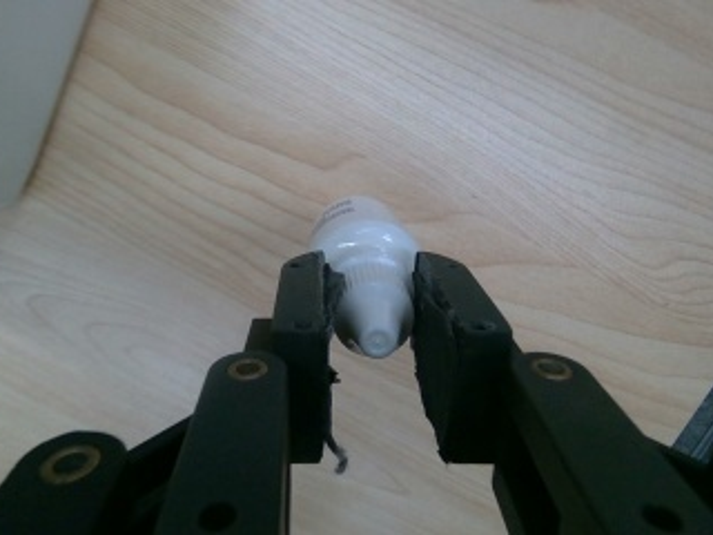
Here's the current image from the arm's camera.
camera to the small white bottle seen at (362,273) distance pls Roughly 4.1 inches.
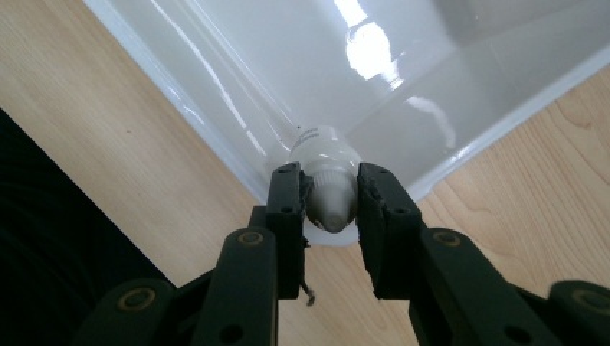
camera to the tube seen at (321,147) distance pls Roughly 4.8 inches.
